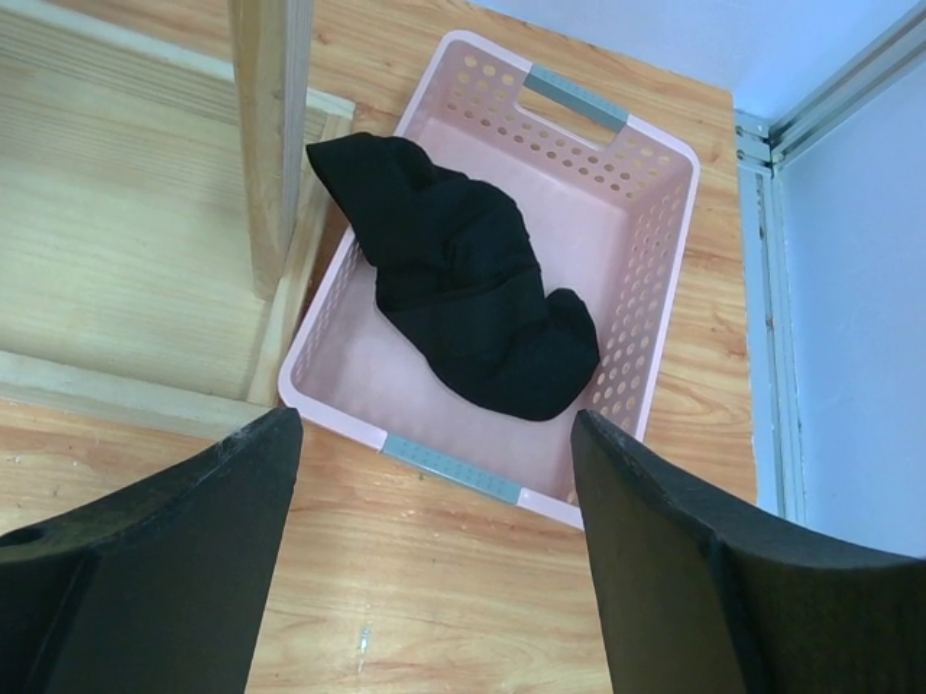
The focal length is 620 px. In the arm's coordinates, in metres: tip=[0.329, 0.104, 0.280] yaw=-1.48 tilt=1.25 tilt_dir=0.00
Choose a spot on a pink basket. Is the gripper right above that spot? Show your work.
Pink basket: at (604, 198)
Spot straight below the gripper: (333, 522)
Gap right in the picture ≈ 0.202 m
Gap up in the picture ≈ 0.268 m
Picture right, in the arm's axes = (cos(yaw), sin(yaw)) = (cos(-1.48), sin(-1.48)) = (0.091, -0.996)
Picture up, in the arm's axes = (-sin(yaw), cos(yaw)) = (0.996, 0.091)
Move = gap right · picture right + gap up · picture up = 0.202 · (0.091, -0.996) + 0.268 · (0.996, 0.091) = (0.285, -0.177) m
Target = tip + move = (0.329, 0.104) + (0.285, -0.177) = (0.614, -0.073) m
Length of the move = √(0.285² + (-0.177)²) = 0.335 m
Lined up (within 0.02 m)? 0.335 ≥ 0.02, so no
